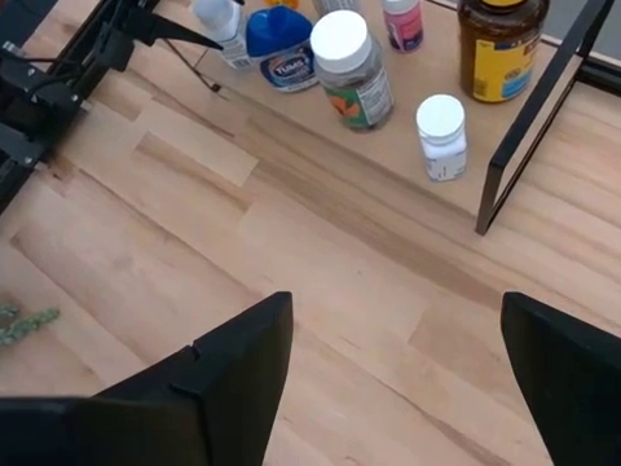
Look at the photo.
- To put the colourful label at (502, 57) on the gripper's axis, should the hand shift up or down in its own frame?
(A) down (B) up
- (B) up
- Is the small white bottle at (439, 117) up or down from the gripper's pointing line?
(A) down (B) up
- (B) up
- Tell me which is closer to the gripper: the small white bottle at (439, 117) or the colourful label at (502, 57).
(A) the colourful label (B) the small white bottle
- (B) the small white bottle
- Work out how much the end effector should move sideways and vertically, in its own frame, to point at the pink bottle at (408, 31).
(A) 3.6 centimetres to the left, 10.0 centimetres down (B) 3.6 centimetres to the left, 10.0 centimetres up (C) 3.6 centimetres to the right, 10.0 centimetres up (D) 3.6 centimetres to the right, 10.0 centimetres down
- (C) 3.6 centimetres to the right, 10.0 centimetres up
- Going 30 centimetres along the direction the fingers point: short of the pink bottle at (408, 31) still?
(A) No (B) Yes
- (B) Yes
